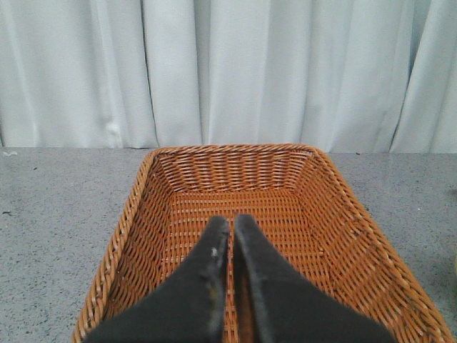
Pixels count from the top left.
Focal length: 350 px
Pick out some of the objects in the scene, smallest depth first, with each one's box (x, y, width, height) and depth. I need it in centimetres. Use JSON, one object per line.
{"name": "brown wicker basket", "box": [71, 144, 384, 199], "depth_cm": 46.0}
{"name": "white curtain", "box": [0, 0, 457, 152], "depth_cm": 60.1}

